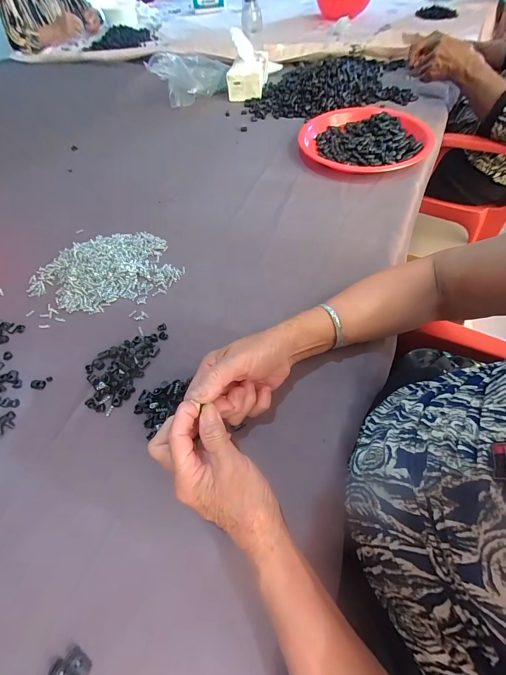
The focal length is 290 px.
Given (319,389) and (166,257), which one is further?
(166,257)

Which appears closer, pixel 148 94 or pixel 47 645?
pixel 47 645

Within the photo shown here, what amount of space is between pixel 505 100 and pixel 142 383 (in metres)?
0.875

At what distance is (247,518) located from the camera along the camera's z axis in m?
0.219

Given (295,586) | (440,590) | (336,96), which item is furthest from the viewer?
(336,96)

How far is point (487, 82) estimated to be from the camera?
63.9 centimetres

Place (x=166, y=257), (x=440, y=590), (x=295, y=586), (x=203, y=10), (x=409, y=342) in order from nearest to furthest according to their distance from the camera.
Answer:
(x=295, y=586)
(x=440, y=590)
(x=409, y=342)
(x=166, y=257)
(x=203, y=10)

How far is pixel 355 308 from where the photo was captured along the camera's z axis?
317 mm

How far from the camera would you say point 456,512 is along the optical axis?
0.731 feet

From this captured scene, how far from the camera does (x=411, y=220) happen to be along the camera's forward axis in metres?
0.499

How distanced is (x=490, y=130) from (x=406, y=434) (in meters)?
0.761

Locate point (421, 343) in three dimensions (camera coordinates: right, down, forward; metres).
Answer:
(0.241, 0.009, 0.411)

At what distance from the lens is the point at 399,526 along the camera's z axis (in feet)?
0.852

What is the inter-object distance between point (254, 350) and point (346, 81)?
85.4 cm

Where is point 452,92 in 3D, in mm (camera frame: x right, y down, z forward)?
(520, -637, 747)

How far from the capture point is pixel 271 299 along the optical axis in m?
0.399

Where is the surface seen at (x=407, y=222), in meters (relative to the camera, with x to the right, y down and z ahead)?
(0.264, -0.195, 0.490)

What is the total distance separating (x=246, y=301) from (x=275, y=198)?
0.270 metres

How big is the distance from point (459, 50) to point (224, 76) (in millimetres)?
561

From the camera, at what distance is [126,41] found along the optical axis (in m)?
1.153

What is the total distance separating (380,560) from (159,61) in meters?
1.011

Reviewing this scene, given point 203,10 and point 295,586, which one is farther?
point 203,10

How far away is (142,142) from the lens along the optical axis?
832mm
